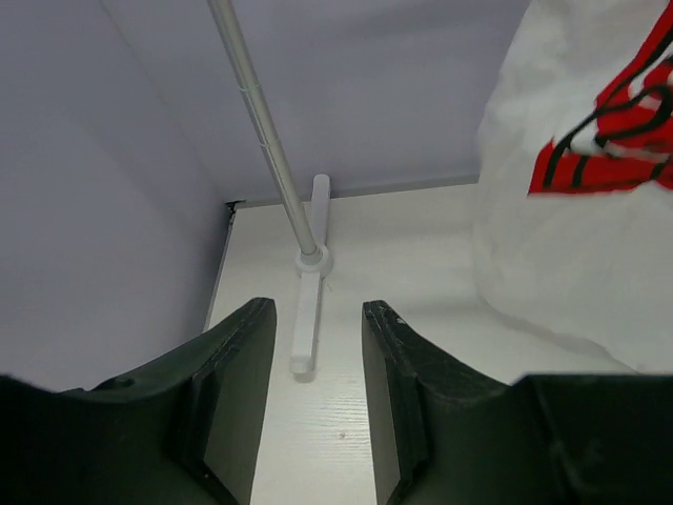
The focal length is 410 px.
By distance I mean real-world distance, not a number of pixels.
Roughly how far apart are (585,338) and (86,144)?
64.6cm

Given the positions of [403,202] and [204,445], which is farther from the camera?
[403,202]

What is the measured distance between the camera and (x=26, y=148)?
1.314 feet

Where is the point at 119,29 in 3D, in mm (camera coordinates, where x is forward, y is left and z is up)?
(554, 290, 313)

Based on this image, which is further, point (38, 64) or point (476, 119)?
point (476, 119)

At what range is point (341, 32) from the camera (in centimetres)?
55.7

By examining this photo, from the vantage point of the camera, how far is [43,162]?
418mm

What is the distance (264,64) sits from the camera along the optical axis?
1.969 feet

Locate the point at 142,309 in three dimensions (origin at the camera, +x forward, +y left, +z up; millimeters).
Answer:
(553, 256, -69)

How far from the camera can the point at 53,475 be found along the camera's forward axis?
0.121 ft

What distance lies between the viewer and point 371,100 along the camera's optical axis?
637 millimetres

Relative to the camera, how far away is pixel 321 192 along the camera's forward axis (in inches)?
29.26

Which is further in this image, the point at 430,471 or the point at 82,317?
the point at 82,317

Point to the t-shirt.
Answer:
(568, 242)

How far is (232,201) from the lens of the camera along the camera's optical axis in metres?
0.835

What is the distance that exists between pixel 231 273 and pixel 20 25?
418mm

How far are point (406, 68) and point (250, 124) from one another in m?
0.265

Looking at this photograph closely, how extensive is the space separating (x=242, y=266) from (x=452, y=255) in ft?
1.144
